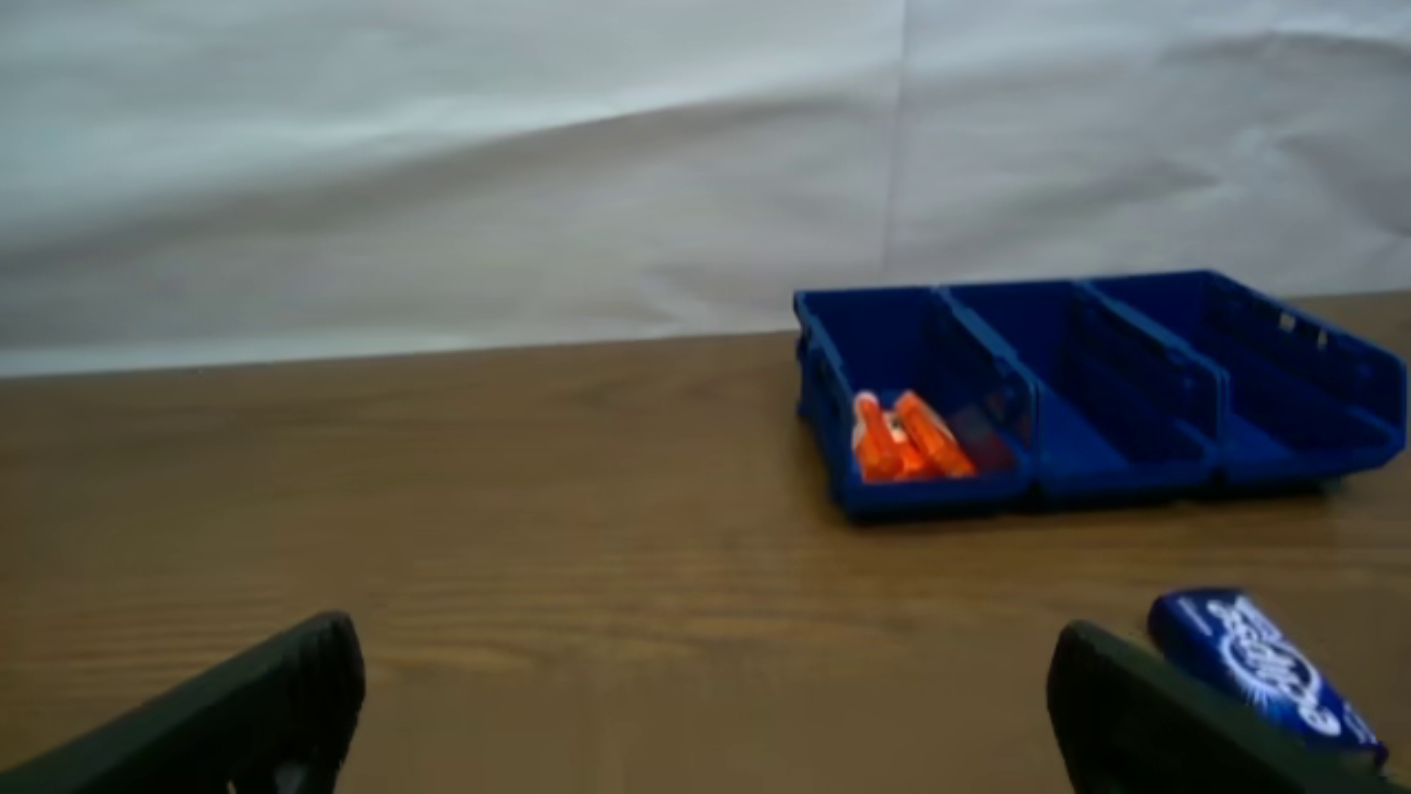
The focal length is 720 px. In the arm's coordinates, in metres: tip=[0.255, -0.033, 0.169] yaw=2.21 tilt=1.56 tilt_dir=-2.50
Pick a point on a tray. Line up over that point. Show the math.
Tray: at (1103, 387)
Going straight down, the gripper lands: below the picture
Error right in the picture ≈ 0.239 m
Error up in the picture ≈ 0.353 m
Picture right, in the arm's axes = (cos(yaw), sin(yaw)) = (cos(2.21), sin(2.21)) = (-0.597, 0.803)
Picture up, in the arm's axes = (-sin(yaw), cos(yaw)) = (-0.803, -0.597)
Move = error right · picture right + error up · picture up = 0.239 · (-0.597, 0.803) + 0.353 · (-0.803, -0.597) = (-0.426, -0.019) m
Goal = tip + move = (0.255, -0.033) + (-0.426, -0.019) = (-0.171, -0.052) m
Distance to move = √((-0.426)² + (-0.019)²) = 0.426 m
Lined up already (within 0.02 m)? 0.426 ≥ 0.02, so no
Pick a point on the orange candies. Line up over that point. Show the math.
Orange candies: at (909, 433)
Going straight down, the gripper lands: below the picture
Error right in the picture ≈ 0.108 m
Error up in the picture ≈ 0.308 m
Picture right, in the arm's axes = (cos(yaw), sin(yaw)) = (cos(2.21), sin(2.21)) = (-0.597, 0.803)
Picture up, in the arm's axes = (-sin(yaw), cos(yaw)) = (-0.803, -0.597)
Move = error right · picture right + error up · picture up = 0.108 · (-0.597, 0.803) + 0.308 · (-0.803, -0.597) = (-0.312, -0.097) m
Goal = tip + move = (0.255, -0.033) + (-0.312, -0.097) = (-0.057, -0.130) m
Distance to move = √((-0.312)² + (-0.097)²) = 0.327 m
Lined up already (within 0.02 m)? 0.327 ≥ 0.02, so no
